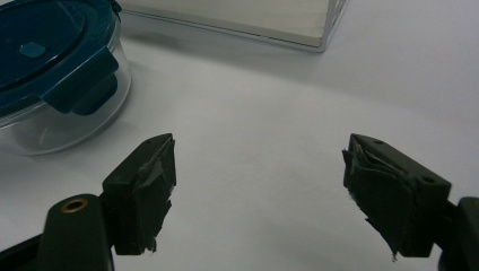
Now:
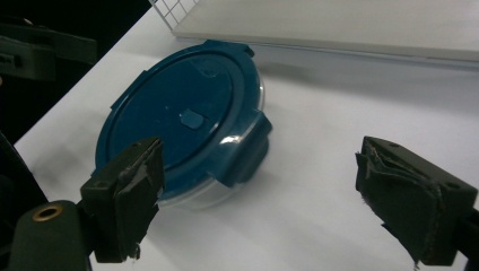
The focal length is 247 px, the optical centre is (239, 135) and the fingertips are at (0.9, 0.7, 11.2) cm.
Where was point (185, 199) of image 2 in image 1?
[10, 125]
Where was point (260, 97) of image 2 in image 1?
[111, 38]
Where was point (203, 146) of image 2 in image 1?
[38, 73]
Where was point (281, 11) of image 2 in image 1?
out of view
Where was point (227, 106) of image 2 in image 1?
[74, 42]
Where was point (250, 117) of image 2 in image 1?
[92, 50]
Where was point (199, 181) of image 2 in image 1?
[25, 103]
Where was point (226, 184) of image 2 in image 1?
[59, 110]
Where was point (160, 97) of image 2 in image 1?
[5, 31]
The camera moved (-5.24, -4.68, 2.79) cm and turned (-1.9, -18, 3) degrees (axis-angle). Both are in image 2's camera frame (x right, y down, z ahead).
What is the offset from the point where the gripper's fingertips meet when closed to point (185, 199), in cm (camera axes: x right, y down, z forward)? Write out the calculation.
Same point in image 1: (10, 125)
Lens distortion: small
With the camera's turn undone = (10, 125) rotated by (1.9, 18, -3) degrees = (124, 127)
Shift in y = 127 - 199 = -72 px
Pixels from centre = 127 - 135 = -8 px
Depth = (focal length * move down - pixels from centre * move ahead) / shift = (247 * (-4.68) - (-8) * 2.79) / (-72) = (-1155.96 - (-22.32)) / (-72) = -1133.64 / (-72) = 15.7 cm
Right of the camera = (x - centre x) * depth / focal length = (185 - 239) * 15.7 / 247 = -3.4 cm
Down from the camera = (y - centre y) * depth / focal length = (199 - 135) * 15.7 / 247 = 4.1 cm
Offset = (right, down, depth) - fingertips = (-3.4, 4.1, 15.7) - (0.9, 0.7, 11.2) = (-4.3, 3.4, 4.5) cm
Would the fingertips close on that exact spot? no
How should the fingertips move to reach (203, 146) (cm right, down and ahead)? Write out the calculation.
Same point in image 1: (38, 73)
Lens distortion: small
With the camera's turn undone = (38, 73) rotated by (1.9, 18, -3) degrees = (140, 83)
Shift in x = 140 - 203 = -63 px
Pixels from centre = 140 - 239 = -99 px
Depth = (focal length * move right - pixels from centre * move ahead) / shift = (247 * (-5.24) - (-99) * 2.79) / (-63) = (-1294.28 - (-276.21)) / (-63) = -1018.07 / (-63) = 16.2 cm
Right of the camera = (x - centre x) * depth / focal length = (203 - 239) * 16.2 / 247 = -2.4 cm
Down from the camera = (y - centre y) * depth / focal length = (146 - 135) * 16.2 / 247 = 0.7 cm
Offset = (right, down, depth) - fingertips = (-2.4, 0.7, 16.2) - (0.9, 0.7, 11.2) = (-3.3, 0.0, 5.0) cm
Would the fingertips close on that exact spot? no
